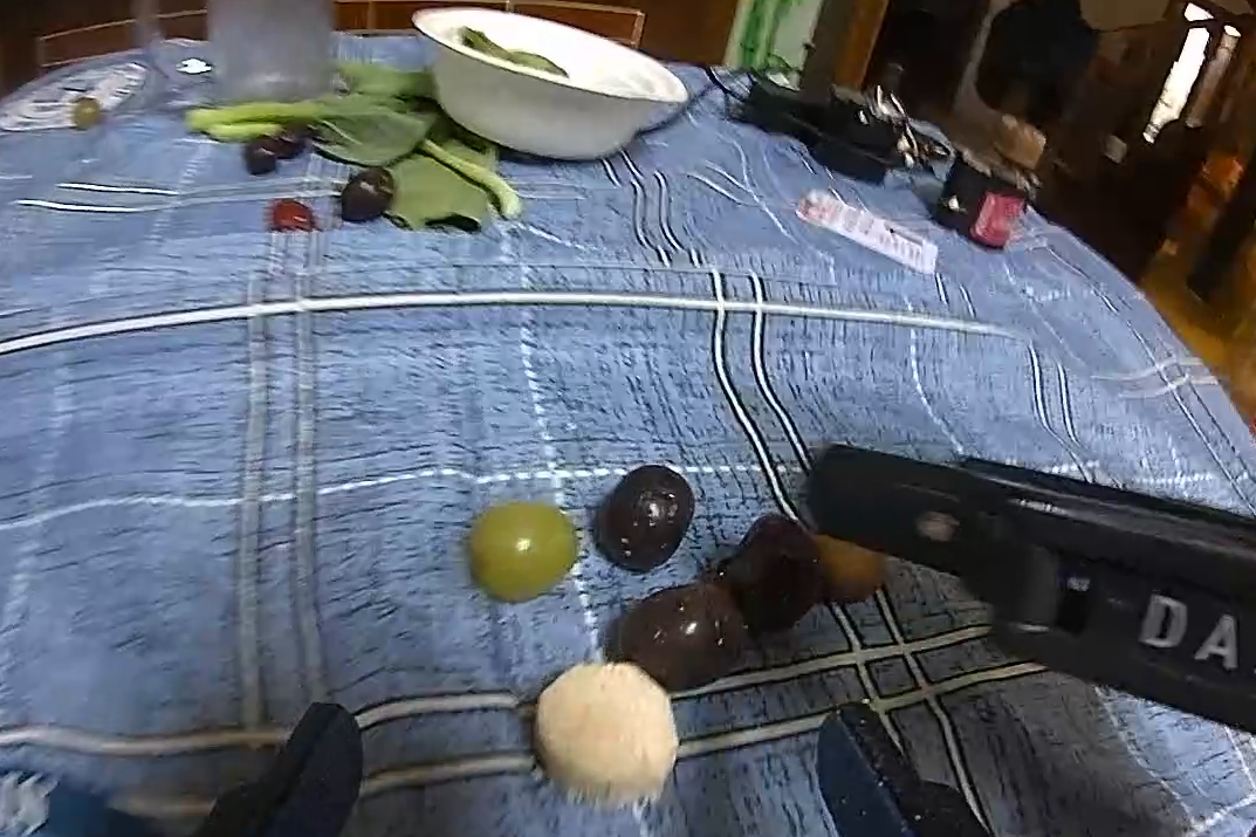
**Question:** Before I do anything, I need to know how wide the small dark round fruit at (642, 519) is.
**Answer:** 0.021 m

**Question:** How far from the camera would you say the white bowl is?
**Answer:** 0.306 m

**Question:** How far does the camera sit from the small dark round fruit at (642, 519)?
**Answer:** 0.178 m

**Question:** Distance of the white bowl at (544, 107) relative to the small dark round fruit at (642, 519)?
**Answer:** 0.238 m

